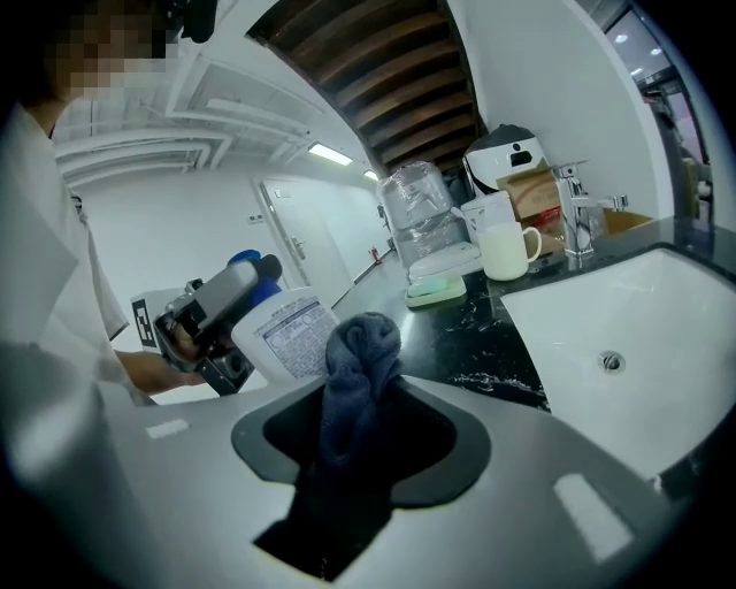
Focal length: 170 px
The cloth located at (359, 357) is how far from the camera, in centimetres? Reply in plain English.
Around 9.6 cm.
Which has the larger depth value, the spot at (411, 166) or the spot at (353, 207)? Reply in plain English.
The spot at (353, 207) is the farther one.
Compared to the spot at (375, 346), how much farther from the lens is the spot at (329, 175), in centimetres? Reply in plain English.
Roughly 308.1 cm farther from the camera.
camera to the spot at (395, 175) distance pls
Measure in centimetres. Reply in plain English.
115.1 cm, roughly.
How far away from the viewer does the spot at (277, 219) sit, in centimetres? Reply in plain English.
Close to 196.7 cm.
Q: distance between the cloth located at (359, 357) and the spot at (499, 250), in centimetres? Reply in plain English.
Looks like 31.1 cm.
